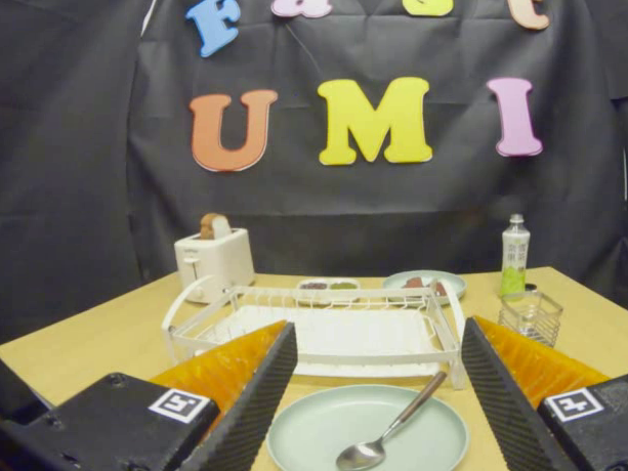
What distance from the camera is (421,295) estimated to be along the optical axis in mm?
607

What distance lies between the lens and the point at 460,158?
0.89 metres

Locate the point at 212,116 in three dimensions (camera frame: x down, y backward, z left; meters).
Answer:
(-0.442, -1.016, 0.362)

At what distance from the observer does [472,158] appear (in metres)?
0.88

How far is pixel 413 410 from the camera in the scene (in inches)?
12.07

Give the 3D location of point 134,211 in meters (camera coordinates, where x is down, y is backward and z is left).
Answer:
(-0.074, -1.081, 0.667)

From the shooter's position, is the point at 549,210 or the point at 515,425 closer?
the point at 515,425

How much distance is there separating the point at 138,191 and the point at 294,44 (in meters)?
0.80

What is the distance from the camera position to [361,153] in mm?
961

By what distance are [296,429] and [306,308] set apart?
37.2 centimetres

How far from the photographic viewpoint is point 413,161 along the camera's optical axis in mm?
931

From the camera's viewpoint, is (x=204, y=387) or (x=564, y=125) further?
(x=564, y=125)

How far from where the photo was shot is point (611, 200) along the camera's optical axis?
0.75 metres

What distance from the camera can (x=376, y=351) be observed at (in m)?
0.49

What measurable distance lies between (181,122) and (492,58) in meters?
1.08

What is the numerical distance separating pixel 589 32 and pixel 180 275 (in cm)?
155.9
